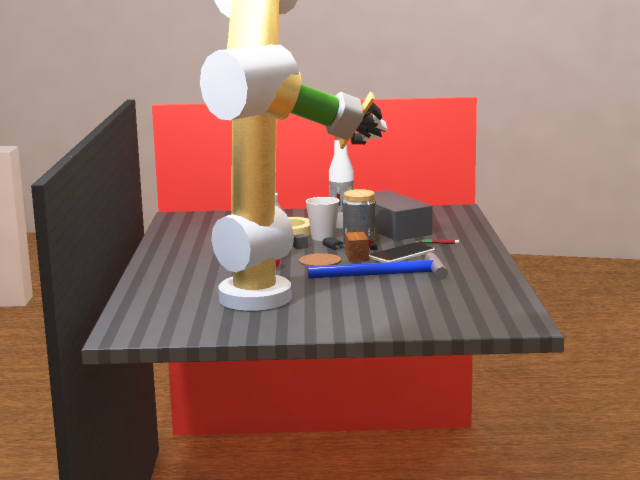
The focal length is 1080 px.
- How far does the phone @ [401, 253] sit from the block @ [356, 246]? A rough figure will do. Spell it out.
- Eleven centimetres.
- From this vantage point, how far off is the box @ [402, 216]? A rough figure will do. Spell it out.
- Two hundred fifty-one centimetres.
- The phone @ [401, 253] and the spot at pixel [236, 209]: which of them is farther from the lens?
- The phone @ [401, 253].
